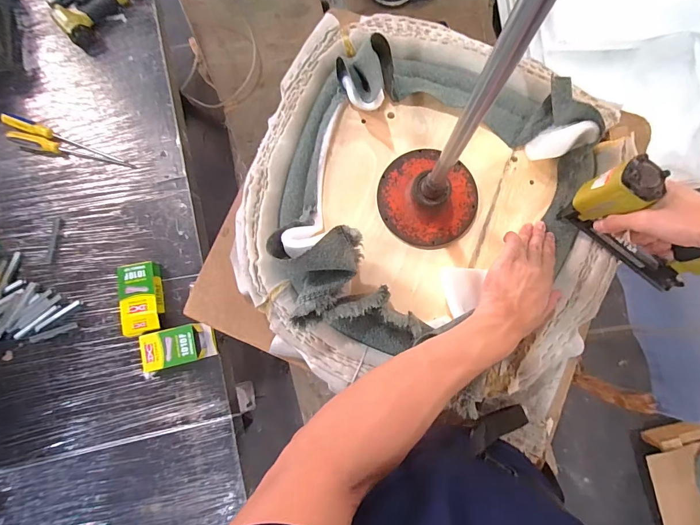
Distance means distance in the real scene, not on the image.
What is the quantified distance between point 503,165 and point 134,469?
3.008ft

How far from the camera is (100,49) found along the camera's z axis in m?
0.90

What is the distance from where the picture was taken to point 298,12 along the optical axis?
1.46m

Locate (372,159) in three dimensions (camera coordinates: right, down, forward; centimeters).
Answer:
(3.4, -15.8, 56.2)

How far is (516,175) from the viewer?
0.55 metres

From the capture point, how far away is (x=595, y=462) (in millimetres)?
1491

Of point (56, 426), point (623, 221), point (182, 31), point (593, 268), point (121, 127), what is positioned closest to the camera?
point (623, 221)

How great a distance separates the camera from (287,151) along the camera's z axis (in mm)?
569

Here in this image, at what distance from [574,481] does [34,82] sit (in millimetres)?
2160

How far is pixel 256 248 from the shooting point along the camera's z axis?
0.55m

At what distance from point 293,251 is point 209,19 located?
56.33 inches

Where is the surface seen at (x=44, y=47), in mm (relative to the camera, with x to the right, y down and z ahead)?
(-755, -534, 920)

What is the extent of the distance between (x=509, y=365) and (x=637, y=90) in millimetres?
1287

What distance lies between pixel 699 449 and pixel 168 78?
6.974ft

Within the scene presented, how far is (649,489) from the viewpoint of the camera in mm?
1457

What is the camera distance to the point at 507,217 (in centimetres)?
54.5

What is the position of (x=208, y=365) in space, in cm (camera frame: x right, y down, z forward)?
(-30.0, 21.8, 81.2)

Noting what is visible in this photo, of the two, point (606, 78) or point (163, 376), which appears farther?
point (606, 78)

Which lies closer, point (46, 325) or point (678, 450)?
point (46, 325)

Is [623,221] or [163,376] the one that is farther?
[163,376]

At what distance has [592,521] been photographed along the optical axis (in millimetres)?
1459

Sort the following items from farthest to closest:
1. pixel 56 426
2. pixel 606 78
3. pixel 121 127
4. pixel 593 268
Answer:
pixel 606 78 > pixel 121 127 > pixel 56 426 > pixel 593 268

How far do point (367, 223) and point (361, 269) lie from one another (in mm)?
70
